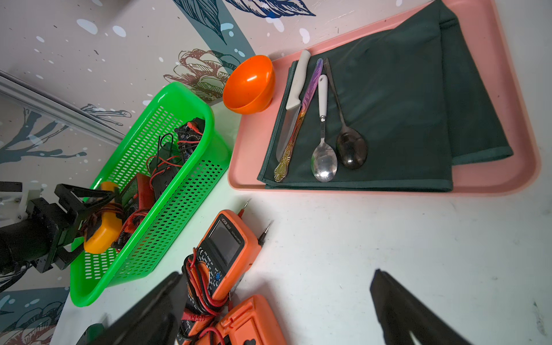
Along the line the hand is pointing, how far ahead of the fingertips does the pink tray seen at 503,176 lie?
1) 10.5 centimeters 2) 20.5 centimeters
1
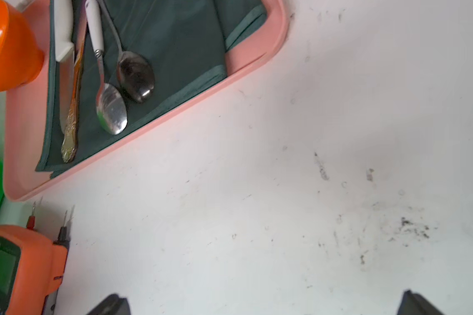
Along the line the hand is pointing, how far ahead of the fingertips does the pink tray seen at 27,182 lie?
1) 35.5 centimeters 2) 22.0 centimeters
2
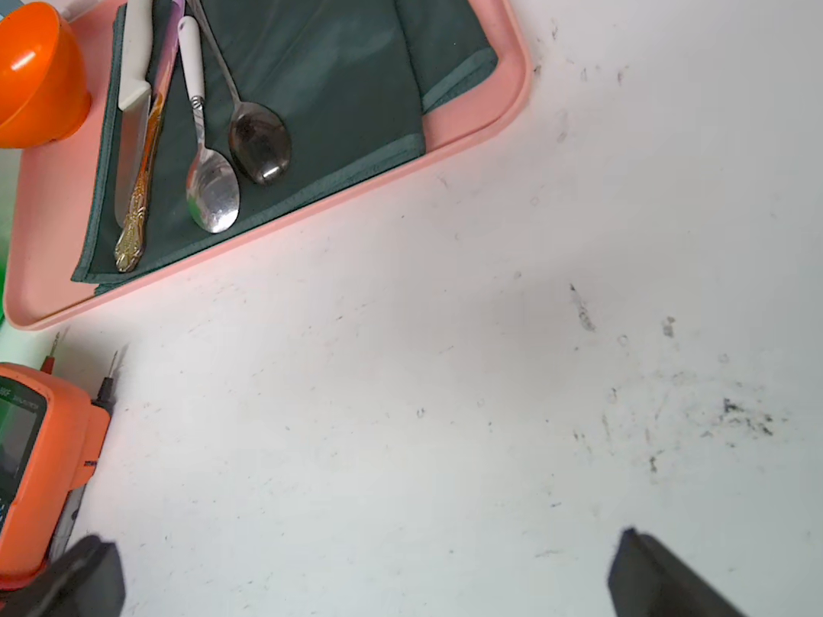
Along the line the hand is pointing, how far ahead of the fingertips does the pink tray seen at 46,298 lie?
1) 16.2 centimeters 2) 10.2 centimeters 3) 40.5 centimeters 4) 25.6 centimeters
4
